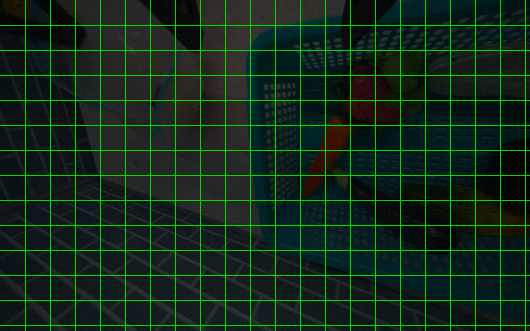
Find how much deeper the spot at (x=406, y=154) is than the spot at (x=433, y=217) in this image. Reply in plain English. By about 0.046 m.
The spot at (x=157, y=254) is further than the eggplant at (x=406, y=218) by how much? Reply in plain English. I'd say 0.179 m.
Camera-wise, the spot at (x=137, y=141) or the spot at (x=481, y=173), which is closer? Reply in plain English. Closer: the spot at (x=481, y=173)
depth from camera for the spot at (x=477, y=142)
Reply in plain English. Approximately 0.232 m.
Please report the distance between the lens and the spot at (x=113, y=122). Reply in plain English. Around 0.514 m.
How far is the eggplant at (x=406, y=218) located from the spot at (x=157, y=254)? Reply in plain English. Estimated: 0.469 m.
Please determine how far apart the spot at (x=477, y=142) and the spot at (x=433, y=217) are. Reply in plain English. Somewhere around 0.106 m.
